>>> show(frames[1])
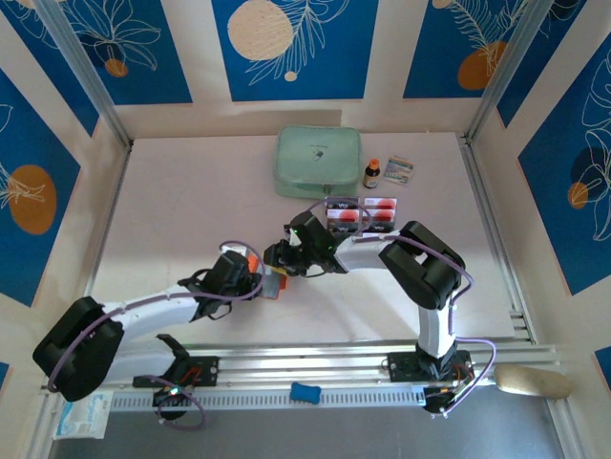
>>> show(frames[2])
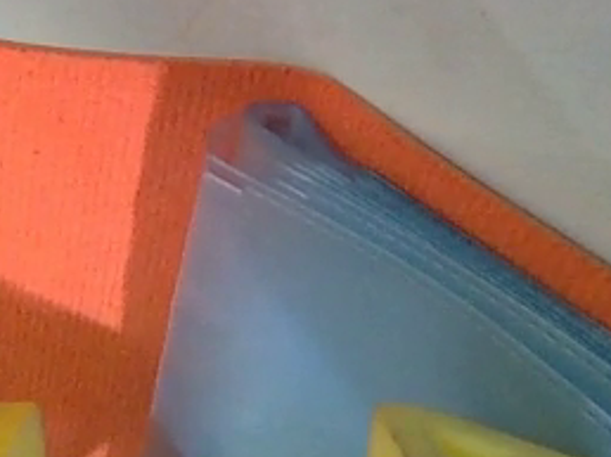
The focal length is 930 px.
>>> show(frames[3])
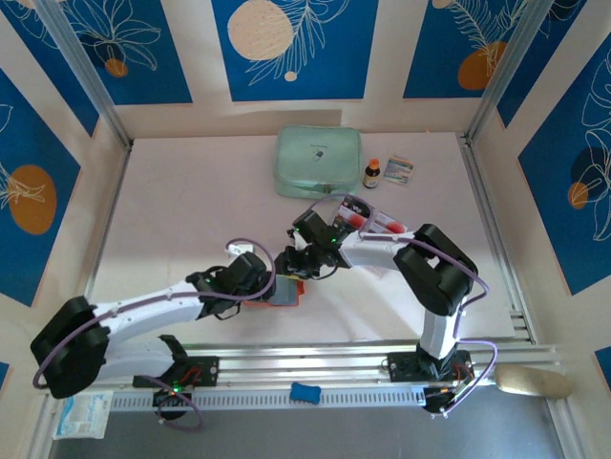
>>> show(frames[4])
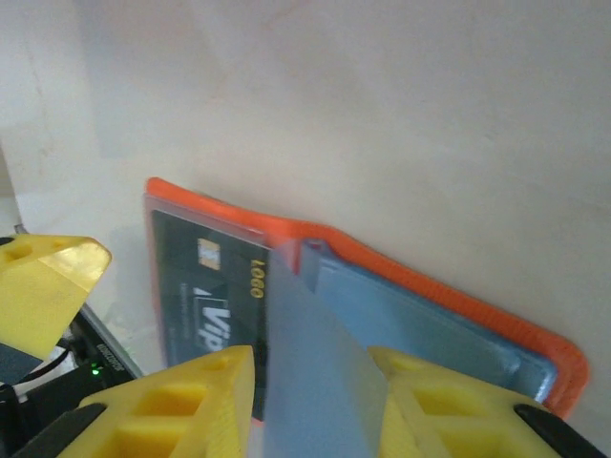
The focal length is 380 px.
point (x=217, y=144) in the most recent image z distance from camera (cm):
14.5
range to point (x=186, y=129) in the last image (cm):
15.7
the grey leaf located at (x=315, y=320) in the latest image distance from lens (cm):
11.7
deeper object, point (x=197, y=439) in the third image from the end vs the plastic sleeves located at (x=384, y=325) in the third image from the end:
point (x=197, y=439) in the third image from the end
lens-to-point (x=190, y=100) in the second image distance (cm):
11.6
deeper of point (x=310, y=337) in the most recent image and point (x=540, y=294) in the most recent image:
point (x=310, y=337) in the most recent image
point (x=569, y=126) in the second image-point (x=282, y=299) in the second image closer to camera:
point (x=569, y=126) in the second image
